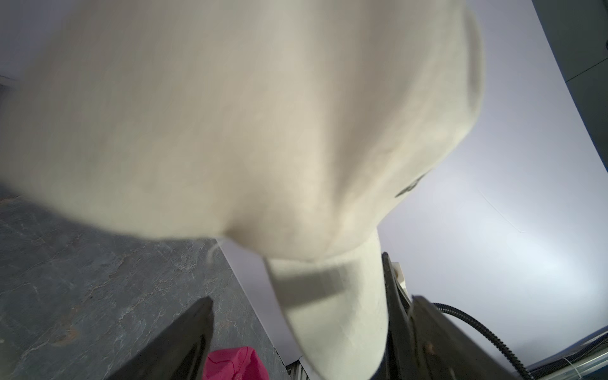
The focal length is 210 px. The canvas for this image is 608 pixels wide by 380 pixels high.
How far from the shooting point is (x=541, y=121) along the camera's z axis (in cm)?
51.3

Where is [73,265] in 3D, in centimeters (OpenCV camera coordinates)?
(-27.8, 8.8, 25.4)

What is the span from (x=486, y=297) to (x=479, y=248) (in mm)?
125

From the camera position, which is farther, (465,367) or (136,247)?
(136,247)

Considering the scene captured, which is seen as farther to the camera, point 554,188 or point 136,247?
point 554,188

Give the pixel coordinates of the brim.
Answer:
(335, 312)

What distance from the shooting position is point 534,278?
0.539 metres

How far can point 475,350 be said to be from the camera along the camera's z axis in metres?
0.065

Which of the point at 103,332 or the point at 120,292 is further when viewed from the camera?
the point at 120,292

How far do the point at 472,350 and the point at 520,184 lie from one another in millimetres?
668

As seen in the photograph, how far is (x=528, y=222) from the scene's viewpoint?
53.1cm

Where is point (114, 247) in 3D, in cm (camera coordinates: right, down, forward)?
(-27.5, 8.0, 30.5)

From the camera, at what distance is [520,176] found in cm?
52.5

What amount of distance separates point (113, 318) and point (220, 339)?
7.51 inches

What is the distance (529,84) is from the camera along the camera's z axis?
50.7cm

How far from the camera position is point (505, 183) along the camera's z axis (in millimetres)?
529

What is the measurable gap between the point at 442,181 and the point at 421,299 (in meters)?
0.545

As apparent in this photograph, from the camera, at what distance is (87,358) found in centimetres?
22.7
